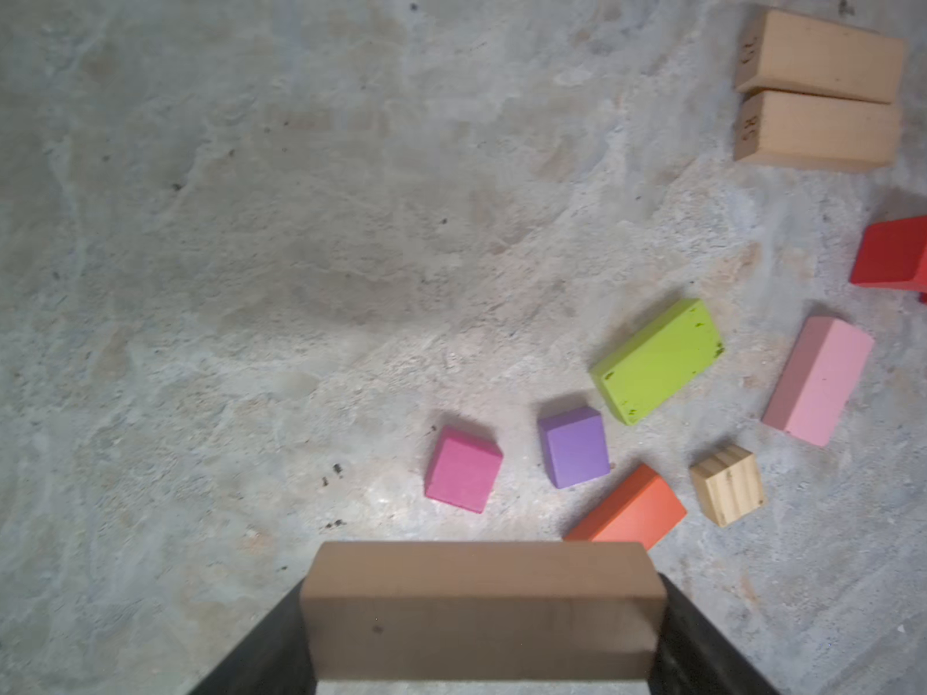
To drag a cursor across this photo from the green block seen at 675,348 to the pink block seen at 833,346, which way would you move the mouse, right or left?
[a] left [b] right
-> [b]
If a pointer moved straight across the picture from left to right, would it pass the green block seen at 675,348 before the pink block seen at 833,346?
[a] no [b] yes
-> [b]
